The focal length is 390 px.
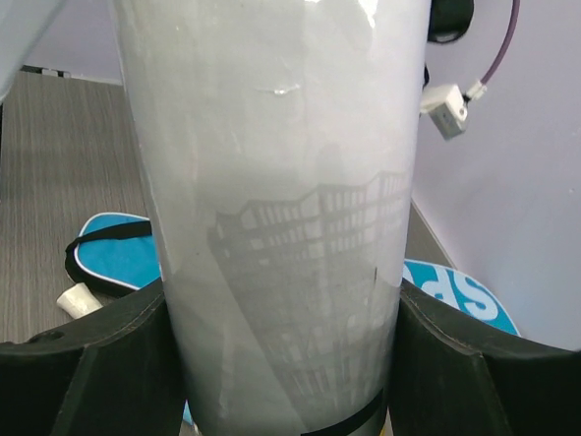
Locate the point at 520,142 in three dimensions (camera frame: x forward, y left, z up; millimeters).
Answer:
(654, -395, 130)

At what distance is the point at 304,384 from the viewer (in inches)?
3.34

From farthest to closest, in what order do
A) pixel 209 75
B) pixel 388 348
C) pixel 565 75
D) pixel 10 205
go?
pixel 565 75 > pixel 10 205 > pixel 388 348 > pixel 209 75

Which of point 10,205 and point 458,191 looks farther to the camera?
point 458,191

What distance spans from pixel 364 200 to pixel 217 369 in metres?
0.049

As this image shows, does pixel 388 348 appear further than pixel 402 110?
Yes

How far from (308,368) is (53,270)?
1.398 feet

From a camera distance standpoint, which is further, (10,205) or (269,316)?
(10,205)

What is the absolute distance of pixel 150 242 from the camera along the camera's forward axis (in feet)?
1.531

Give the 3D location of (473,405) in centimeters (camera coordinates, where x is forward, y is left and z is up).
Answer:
(6.3, -3.1, -3.2)

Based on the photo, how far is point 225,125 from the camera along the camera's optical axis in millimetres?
63

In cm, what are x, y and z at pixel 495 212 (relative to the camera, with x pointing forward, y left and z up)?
(69.2, -37.4, 1.1)

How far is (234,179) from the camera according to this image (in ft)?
0.217

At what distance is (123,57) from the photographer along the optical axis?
69mm

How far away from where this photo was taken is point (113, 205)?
502mm

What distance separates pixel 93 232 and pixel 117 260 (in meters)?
0.041

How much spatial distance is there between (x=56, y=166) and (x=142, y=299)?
490mm

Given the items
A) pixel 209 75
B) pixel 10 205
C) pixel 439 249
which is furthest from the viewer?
pixel 439 249

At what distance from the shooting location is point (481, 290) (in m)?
0.685

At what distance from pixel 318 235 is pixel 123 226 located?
43.2cm

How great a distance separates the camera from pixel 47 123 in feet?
1.778

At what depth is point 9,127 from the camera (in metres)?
0.510

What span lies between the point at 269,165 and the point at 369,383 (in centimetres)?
6.3
